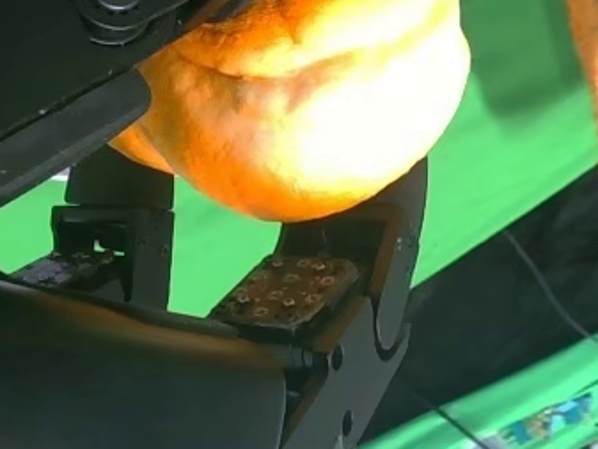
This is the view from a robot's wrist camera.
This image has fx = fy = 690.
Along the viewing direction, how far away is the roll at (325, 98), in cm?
10.2
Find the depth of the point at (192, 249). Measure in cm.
35.1
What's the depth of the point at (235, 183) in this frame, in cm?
10.6
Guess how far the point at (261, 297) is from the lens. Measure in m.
0.110
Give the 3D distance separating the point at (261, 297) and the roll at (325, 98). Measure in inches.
1.3
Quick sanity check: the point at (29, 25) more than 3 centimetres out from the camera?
yes
